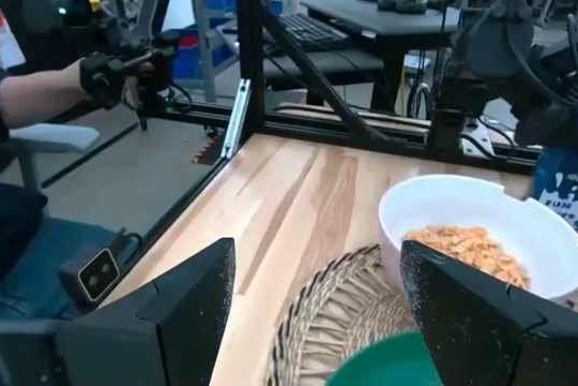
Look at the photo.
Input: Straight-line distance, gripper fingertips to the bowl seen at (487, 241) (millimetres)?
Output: ~349 millimetres.
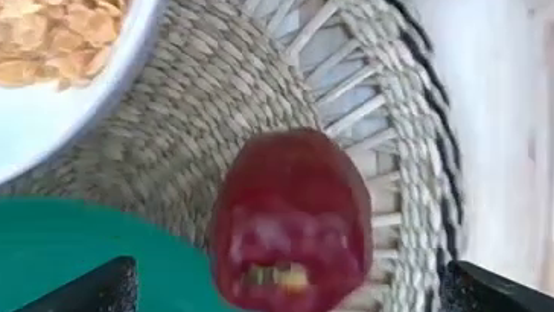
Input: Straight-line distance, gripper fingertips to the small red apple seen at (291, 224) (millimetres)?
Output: ~57 millimetres.
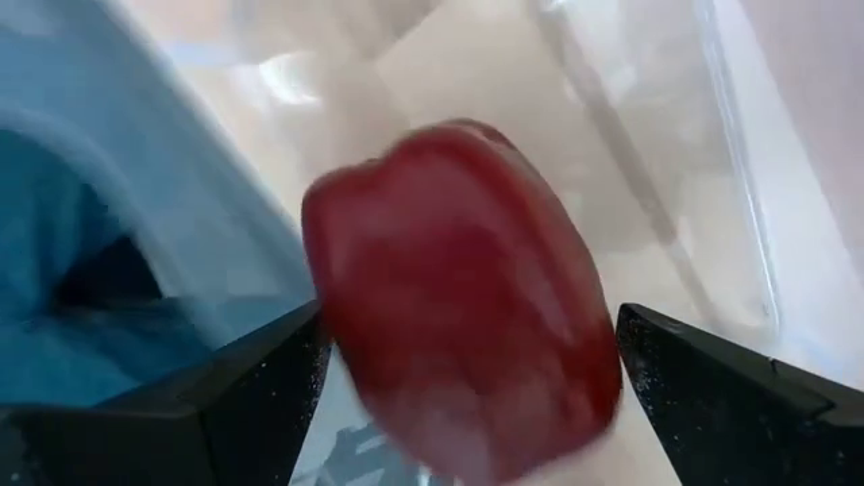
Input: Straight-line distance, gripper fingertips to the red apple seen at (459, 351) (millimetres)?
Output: ~19 millimetres.
